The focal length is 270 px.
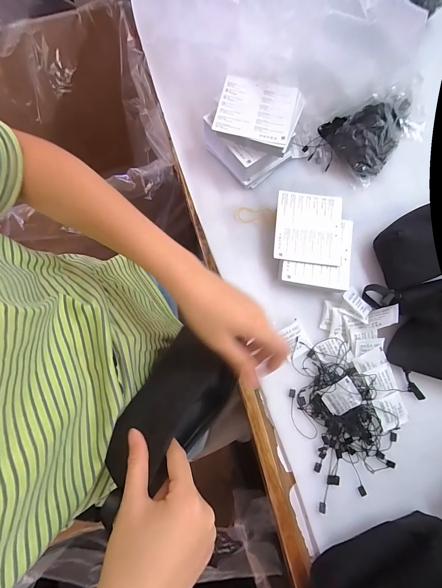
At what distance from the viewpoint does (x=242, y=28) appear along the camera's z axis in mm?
381

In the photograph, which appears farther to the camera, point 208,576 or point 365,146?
point 208,576

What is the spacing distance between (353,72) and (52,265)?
47.1 cm

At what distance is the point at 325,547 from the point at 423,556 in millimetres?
97

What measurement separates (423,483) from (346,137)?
47.0 cm

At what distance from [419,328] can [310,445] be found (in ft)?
0.658

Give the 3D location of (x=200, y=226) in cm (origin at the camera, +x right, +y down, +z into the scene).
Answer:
(-3.0, -10.1, 40.5)

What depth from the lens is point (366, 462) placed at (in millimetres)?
336

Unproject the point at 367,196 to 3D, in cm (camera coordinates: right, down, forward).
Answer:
(22.4, -14.9, 41.6)

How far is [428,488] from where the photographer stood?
33.6 cm

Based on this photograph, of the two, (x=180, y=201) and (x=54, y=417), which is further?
(x=180, y=201)

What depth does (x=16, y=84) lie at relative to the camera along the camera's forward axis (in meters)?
0.688

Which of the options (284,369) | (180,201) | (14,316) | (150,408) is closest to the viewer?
(14,316)

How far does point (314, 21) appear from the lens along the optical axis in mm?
321

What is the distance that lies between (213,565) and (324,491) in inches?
11.41

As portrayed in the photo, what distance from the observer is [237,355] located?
264 millimetres

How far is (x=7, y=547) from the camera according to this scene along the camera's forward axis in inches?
7.11

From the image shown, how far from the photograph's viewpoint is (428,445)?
35.8 centimetres

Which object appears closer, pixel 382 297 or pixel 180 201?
pixel 382 297

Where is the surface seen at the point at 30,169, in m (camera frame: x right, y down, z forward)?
(-0.177, -0.116, 0.253)

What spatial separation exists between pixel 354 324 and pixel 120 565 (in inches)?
13.28

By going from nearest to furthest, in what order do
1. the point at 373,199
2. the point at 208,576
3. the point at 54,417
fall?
the point at 54,417 → the point at 373,199 → the point at 208,576

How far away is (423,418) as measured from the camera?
1.214 feet
